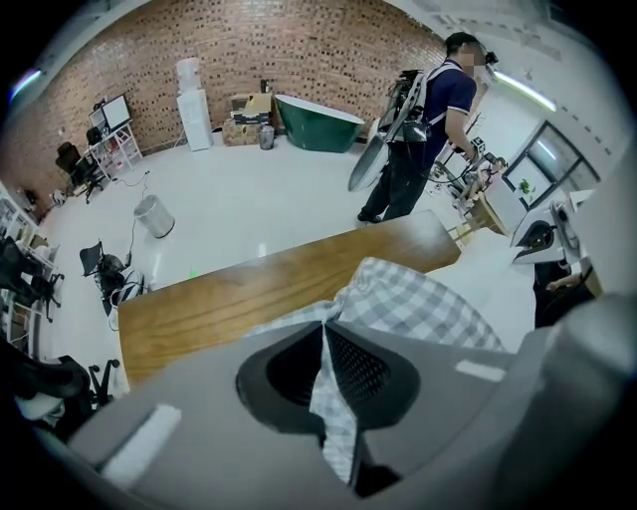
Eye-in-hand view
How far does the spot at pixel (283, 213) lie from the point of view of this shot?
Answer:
52.6 inches.
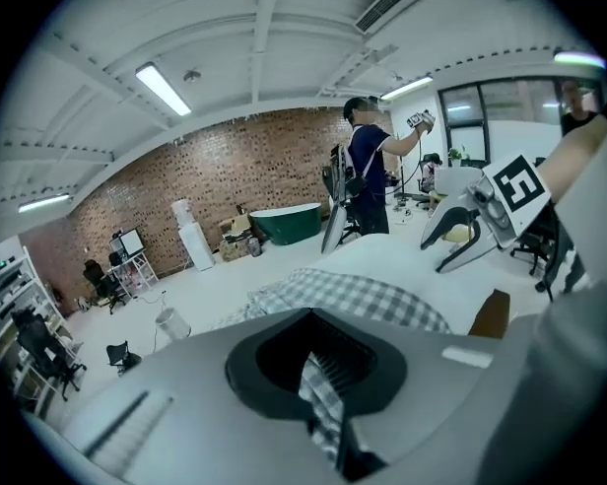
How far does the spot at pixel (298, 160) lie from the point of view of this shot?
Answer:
112.5 inches.
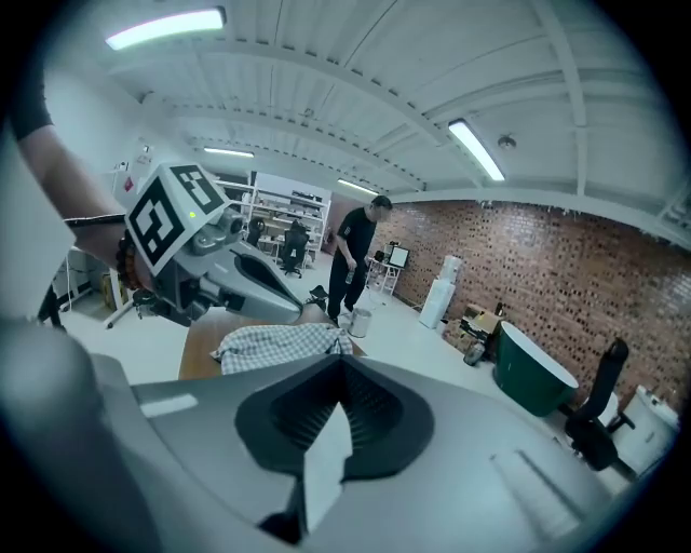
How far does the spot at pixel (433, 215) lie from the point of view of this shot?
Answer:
130.8 inches.
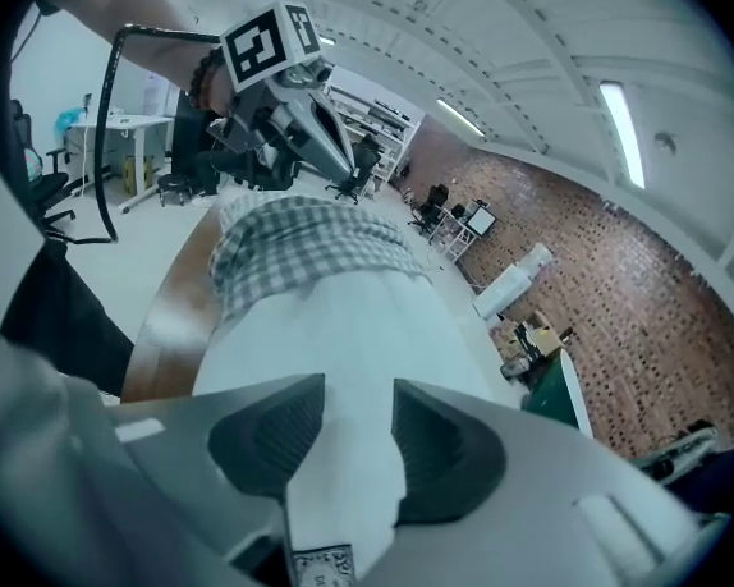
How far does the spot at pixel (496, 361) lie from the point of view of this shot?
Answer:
81.2 inches.
